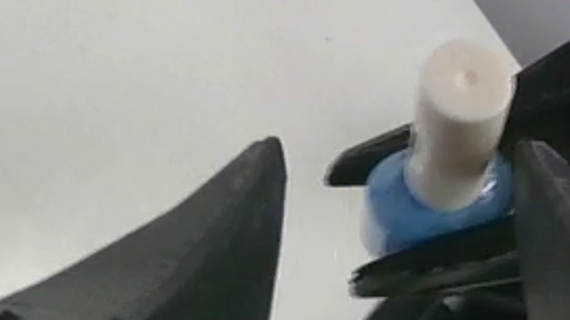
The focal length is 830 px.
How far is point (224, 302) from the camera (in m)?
0.101
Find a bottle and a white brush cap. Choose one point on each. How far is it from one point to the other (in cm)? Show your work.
Bottle: at (451, 184), depth ≈ 15.8 cm
White brush cap: at (465, 95), depth ≈ 13.4 cm
Offset in the image plane ≈ 1.8 cm
Depth offset = 15.8 - 13.4 = 2.4 cm
Total distance = sqrt(offset in the image plane^2 + depth offset^2) = sqrt(1.8^2 + 2.4^2) = 3.0 cm
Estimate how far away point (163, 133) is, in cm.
53.9
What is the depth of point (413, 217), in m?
0.172
